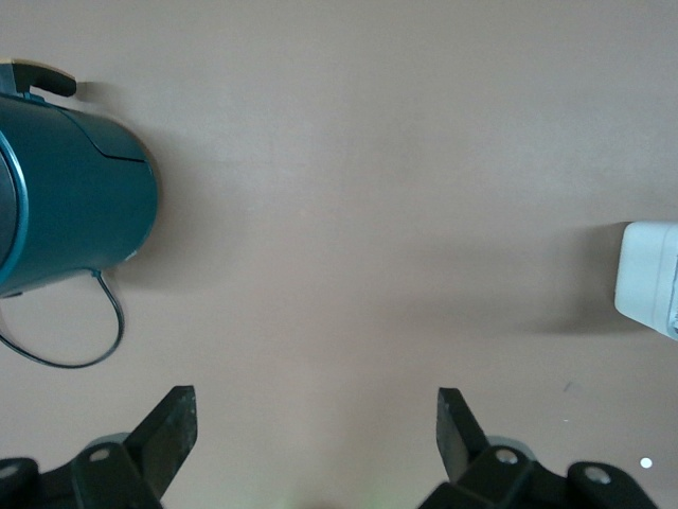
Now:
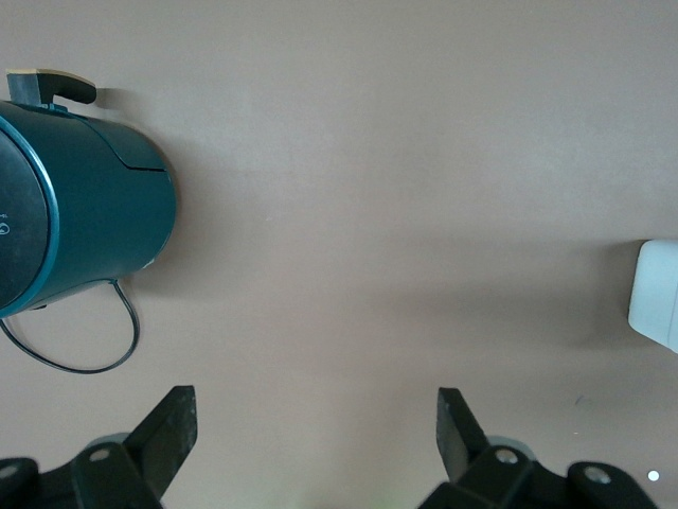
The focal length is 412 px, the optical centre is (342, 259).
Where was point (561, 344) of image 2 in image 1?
[548, 329]
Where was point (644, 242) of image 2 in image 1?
[628, 224]
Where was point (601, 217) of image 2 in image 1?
[583, 200]
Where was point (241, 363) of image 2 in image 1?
[226, 355]
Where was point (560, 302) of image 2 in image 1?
[546, 287]
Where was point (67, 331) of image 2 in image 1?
[52, 326]
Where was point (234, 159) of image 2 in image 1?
[215, 150]
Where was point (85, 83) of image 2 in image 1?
[63, 75]
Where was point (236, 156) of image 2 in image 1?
[217, 146]
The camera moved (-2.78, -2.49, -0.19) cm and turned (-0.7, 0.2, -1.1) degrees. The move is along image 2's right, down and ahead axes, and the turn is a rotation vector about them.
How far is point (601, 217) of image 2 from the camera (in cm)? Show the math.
Match in image 1: (583, 200)
Lens distortion: small
With the camera's turn undone = (583, 200) rotated by (0.7, -0.2, 1.1) degrees = (583, 200)
Disparity in x = 583 - 601 = -18 px
Pixels from centre = 583 - 342 = 241 px
Depth = (focal length × move right - pixels from centre × move ahead) / disparity = (412 × (-2.78) - 241 × (-0.19)) / (-18) = (-1145.36 - (-45.79)) / (-18) = -1099.57 / (-18) = 61.1 cm
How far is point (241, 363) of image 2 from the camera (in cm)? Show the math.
Match in image 1: (226, 355)
Lens distortion: small
With the camera's turn undone = (226, 355) rotated by (0.7, -0.2, 1.1) degrees = (223, 348)
Disparity in x = 223 - 241 = -18 px
Pixels from centre = 223 - 342 = -119 px
Depth = (focal length × move right - pixels from centre × move ahead) / disparity = (412 × (-2.78) - (-119) × (-0.19)) / (-18) = (-1145.36 - 22.61) / (-18) = -1167.97 / (-18) = 64.9 cm
